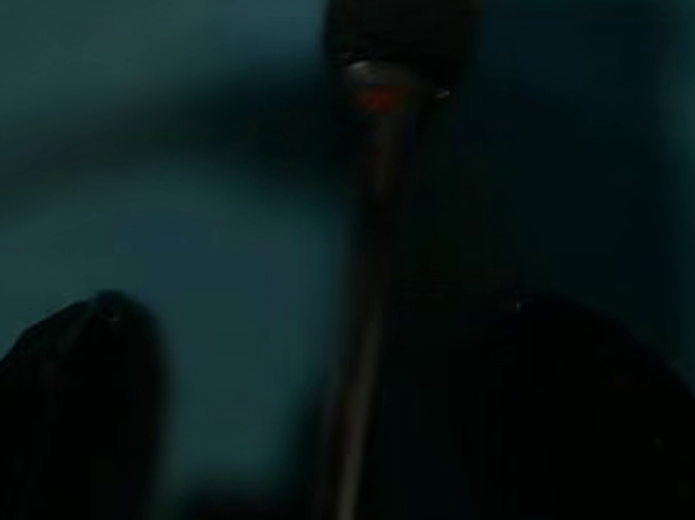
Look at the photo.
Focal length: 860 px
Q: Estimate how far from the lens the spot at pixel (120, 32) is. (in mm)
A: ~119 mm.
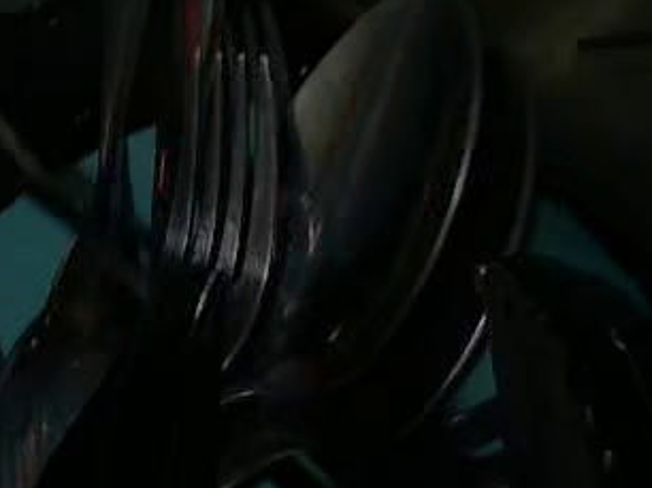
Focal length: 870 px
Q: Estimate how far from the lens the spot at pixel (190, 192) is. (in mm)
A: ~142 mm.
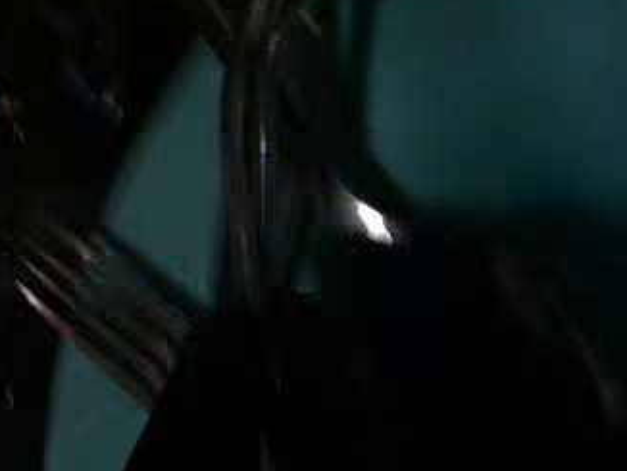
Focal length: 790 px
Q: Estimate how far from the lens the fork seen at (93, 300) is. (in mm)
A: ~170 mm.
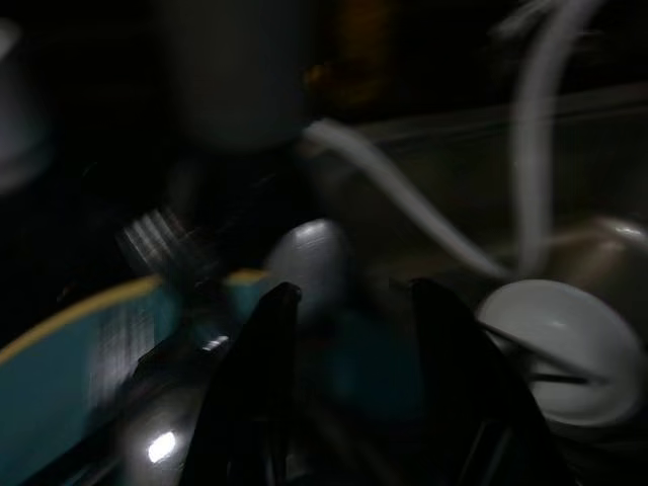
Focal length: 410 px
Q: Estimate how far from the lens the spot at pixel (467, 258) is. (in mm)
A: ~359 mm.
